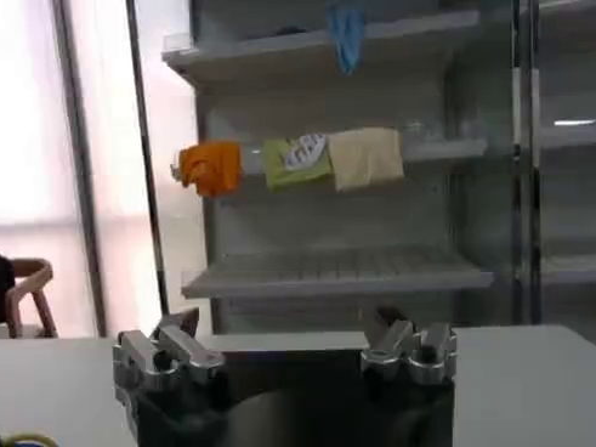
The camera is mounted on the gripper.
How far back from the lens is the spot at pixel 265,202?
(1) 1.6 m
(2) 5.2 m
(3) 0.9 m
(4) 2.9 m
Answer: (1)
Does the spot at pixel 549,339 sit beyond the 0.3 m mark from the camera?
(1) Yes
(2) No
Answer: (1)
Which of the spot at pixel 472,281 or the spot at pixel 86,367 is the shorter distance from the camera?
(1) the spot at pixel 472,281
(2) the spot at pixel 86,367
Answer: (2)
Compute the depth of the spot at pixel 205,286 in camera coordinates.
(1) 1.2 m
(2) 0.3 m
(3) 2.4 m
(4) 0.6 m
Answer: (1)
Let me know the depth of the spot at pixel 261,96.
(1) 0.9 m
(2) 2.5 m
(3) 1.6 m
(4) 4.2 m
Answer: (3)
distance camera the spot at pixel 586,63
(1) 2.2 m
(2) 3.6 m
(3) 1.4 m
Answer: (3)
